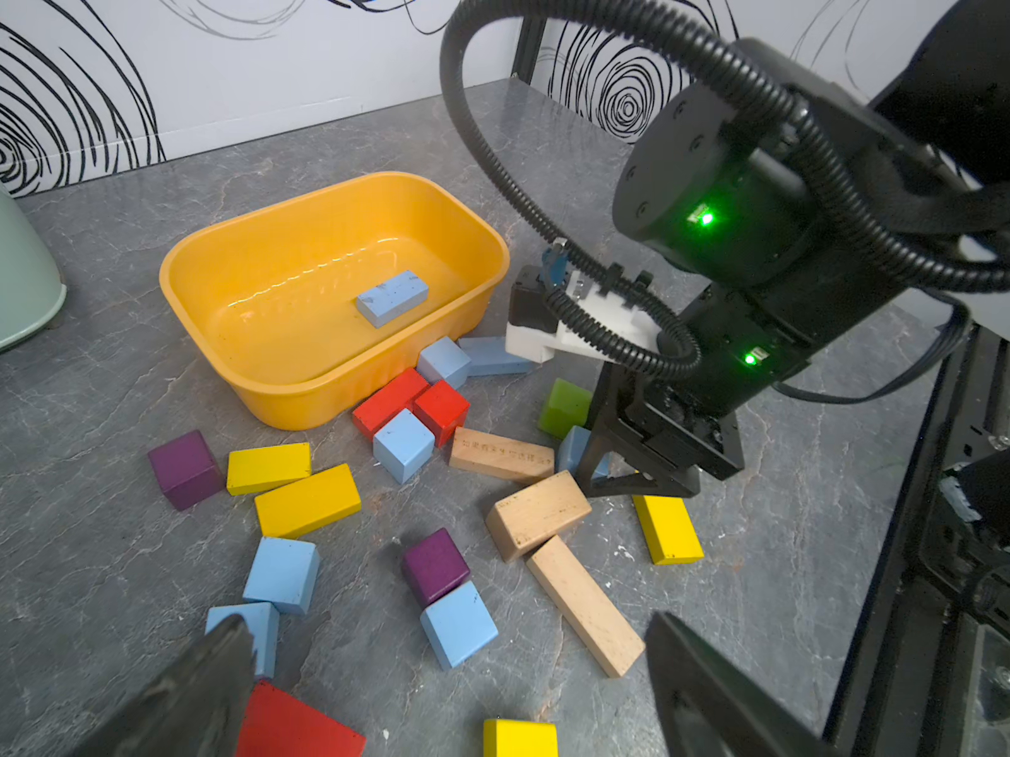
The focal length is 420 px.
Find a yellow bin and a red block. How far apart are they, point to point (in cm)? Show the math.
Yellow bin: pixel (264, 279), depth: about 36.8 cm
Red block: pixel (440, 408), depth: about 30.2 cm
Gap across the image: about 18.4 cm
Depth gap = 36.8 - 30.2 = 6.6 cm
Total distance = sqrt(gap across the image^2 + depth gap^2) = sqrt(18.4^2 + 6.6^2) = 19.5 cm
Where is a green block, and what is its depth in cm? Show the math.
Position in the image: (567, 405)
Edges: (555, 437), (577, 386)
Span in the image = sqrt((577 - 555)^2 + (437 - 386)^2) = 56 px
True span: about 4.1 cm
Depth = focal length * true span / span in the image = 420 * 4.1 / 56 = 30.7 cm
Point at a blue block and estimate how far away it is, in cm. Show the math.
Position in the image: (457, 621)
Edges: (430, 642), (487, 610)
Span in the image = sqrt((487 - 430)^2 + (642 - 610)^2) = 65 px
True span: about 3.4 cm
Depth = focal length * true span / span in the image = 420 * 3.4 / 65 = 22.0 cm
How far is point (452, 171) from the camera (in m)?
0.54
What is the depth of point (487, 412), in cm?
34.1
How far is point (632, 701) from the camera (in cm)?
24.3
